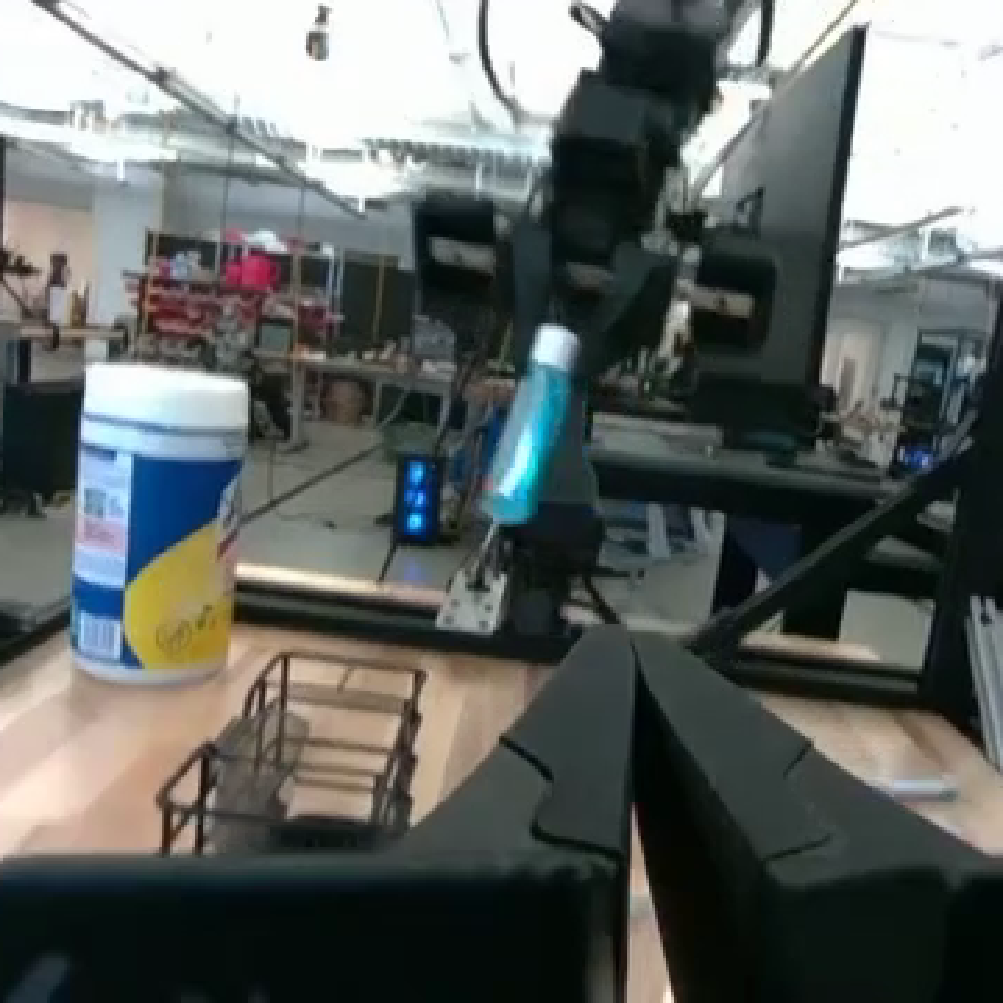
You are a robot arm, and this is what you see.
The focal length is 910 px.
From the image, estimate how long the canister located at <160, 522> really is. 13.4 cm
